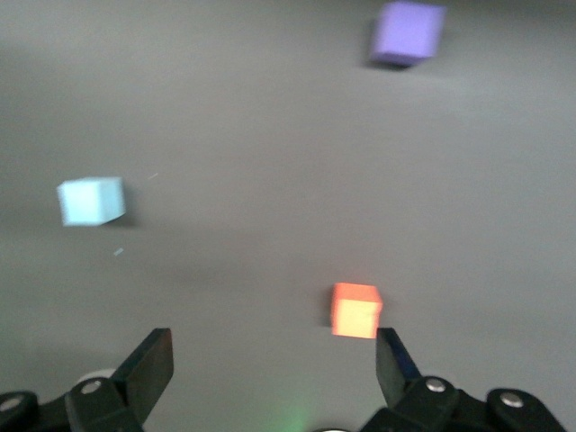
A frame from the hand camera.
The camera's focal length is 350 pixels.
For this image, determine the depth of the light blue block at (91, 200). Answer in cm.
About 52.3 centimeters.
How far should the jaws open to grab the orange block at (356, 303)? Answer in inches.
About 2.9 inches.
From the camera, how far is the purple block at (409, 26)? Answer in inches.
About 17.9 inches.
